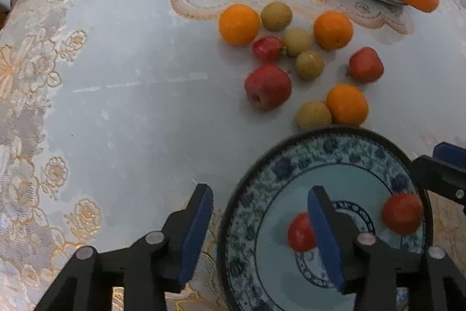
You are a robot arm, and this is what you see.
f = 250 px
Vertical direction of the blue patterned plate at pixel <280, 295> from the small red fruit at pixel <267, 86> in the frame: down
Looking at the image, the tomato at pixel <300, 231> is positioned relative to the small red fruit at pixel <267, 86> in this vertical direction: down.
